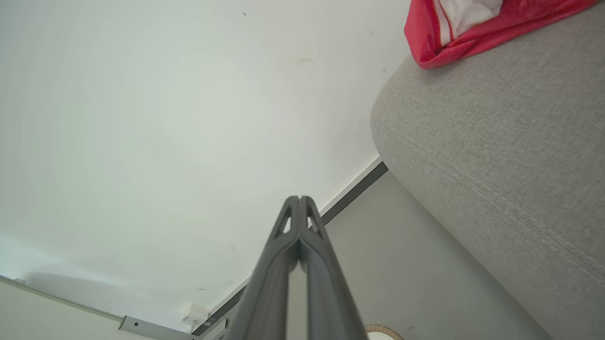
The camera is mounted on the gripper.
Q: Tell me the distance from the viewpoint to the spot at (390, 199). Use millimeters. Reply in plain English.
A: It's roughly 696 millimetres from the lens.
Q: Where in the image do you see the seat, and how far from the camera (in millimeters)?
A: (496, 142), 191 millimetres
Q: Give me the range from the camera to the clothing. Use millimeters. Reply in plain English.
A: It's about 240 millimetres away.
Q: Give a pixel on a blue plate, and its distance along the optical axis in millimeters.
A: This image doesn't seem to have a blue plate in it.
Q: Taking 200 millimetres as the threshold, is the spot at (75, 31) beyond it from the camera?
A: Yes
